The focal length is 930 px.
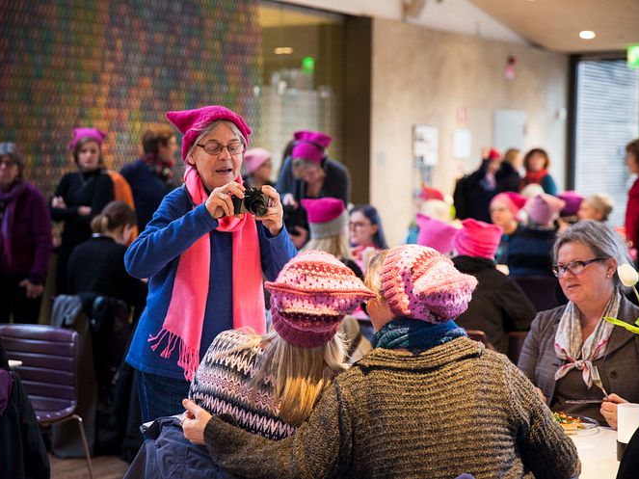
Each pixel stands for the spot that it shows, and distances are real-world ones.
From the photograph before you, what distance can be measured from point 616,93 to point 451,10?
3.79 meters

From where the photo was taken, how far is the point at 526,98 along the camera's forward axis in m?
13.6

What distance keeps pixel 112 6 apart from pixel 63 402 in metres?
4.37

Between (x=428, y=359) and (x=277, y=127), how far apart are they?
312 inches

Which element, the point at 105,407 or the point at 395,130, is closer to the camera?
the point at 105,407

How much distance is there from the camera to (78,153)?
6.57 meters

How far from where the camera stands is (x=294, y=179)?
22.3 ft

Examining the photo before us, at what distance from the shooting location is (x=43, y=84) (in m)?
7.24

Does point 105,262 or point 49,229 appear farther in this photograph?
point 49,229

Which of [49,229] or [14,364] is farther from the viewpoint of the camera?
[49,229]

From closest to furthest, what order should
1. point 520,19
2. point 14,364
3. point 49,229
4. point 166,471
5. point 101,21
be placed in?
point 166,471, point 14,364, point 49,229, point 101,21, point 520,19

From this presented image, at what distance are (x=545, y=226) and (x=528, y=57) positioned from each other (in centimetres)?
724

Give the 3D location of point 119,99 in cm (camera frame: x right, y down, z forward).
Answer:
(-168, -118, 785)

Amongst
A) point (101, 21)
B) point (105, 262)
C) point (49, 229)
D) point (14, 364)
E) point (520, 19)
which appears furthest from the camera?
point (520, 19)

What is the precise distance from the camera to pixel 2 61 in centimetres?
694

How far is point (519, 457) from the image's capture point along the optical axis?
2.10m

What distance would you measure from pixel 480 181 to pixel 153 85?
3948 mm

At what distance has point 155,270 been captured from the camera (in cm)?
284

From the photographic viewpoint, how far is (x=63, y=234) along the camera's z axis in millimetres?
6586

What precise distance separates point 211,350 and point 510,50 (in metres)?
11.7

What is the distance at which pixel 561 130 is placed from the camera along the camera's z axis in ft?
47.4

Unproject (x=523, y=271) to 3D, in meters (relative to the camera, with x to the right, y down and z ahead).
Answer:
(1.40, 0.22, 6.40)

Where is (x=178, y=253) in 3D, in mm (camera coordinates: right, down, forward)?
(-419, 43, 2773)
